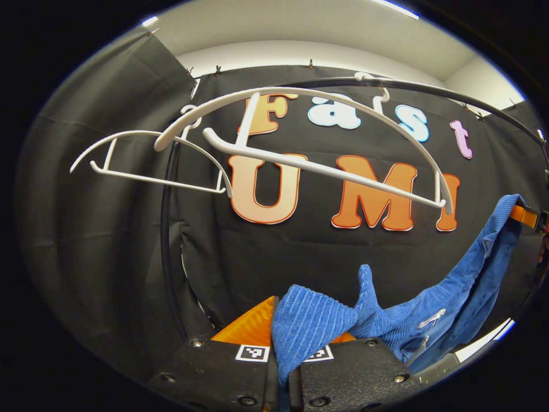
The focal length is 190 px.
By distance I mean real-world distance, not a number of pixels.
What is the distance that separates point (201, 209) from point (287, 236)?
1.343 ft

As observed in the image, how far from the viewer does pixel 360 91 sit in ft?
2.042

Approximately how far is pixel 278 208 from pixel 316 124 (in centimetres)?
41.1

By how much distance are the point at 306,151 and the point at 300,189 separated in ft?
0.548

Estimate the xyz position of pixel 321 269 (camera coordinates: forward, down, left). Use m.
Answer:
(0.679, 0.292, -0.185)

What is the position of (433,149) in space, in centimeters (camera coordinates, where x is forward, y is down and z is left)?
(58.0, -31.0, -74.3)

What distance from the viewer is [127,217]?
1.646ft

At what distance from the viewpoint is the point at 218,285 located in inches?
31.60

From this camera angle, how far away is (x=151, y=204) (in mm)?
628

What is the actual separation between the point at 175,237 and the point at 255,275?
40.9cm

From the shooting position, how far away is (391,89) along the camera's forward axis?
61.3 cm

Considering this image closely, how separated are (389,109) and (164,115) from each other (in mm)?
1025

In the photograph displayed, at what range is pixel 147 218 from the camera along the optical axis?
1.985 ft

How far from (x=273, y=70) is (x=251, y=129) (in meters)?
0.463

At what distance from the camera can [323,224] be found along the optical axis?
670 millimetres

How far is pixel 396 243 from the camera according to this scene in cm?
61.7

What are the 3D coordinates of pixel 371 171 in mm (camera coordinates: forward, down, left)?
(618, -152, -368)

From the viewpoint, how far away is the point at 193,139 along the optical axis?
760mm
